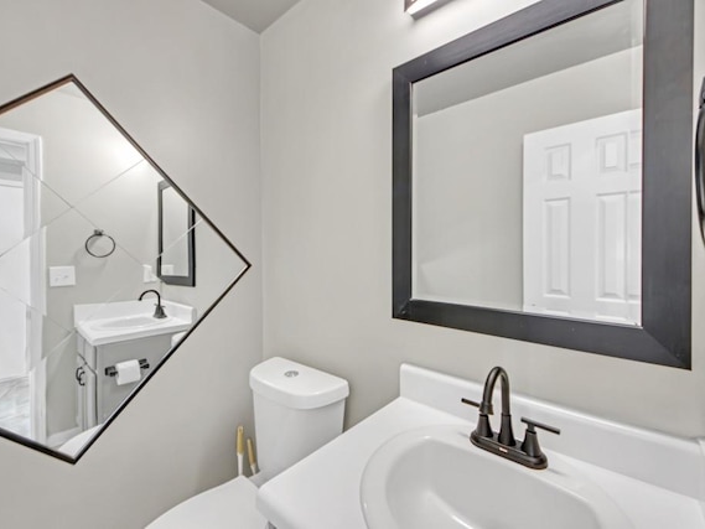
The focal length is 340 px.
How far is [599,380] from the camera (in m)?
0.74

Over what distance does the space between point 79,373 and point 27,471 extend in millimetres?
300

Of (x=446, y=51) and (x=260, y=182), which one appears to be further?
(x=260, y=182)

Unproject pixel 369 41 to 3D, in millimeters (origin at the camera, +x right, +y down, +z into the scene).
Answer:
(59, -746, 1149)

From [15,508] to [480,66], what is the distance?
6.14 feet

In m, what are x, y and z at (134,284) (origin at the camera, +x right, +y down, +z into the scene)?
(-0.81, 0.07, 1.29)

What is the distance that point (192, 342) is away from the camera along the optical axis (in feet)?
4.63

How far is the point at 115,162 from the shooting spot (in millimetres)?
1231

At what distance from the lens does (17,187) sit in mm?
1071

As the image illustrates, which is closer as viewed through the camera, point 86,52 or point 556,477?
point 556,477

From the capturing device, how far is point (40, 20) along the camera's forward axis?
1.08 m

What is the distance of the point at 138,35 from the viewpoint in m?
1.28

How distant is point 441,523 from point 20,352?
1.31 m

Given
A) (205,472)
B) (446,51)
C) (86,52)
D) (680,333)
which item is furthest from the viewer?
(205,472)

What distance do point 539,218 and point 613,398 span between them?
1.40 ft

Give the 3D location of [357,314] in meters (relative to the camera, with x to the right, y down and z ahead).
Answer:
(0.02, 0.18, 1.22)

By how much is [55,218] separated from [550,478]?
154 centimetres

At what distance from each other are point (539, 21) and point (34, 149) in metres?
1.48

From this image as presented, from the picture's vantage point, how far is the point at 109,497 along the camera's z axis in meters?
1.22

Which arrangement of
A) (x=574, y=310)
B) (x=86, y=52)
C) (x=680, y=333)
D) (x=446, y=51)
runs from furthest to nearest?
(x=86, y=52), (x=446, y=51), (x=574, y=310), (x=680, y=333)

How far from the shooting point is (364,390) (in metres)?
1.19

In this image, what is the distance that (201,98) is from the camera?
1425mm

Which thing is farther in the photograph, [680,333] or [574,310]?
[574,310]
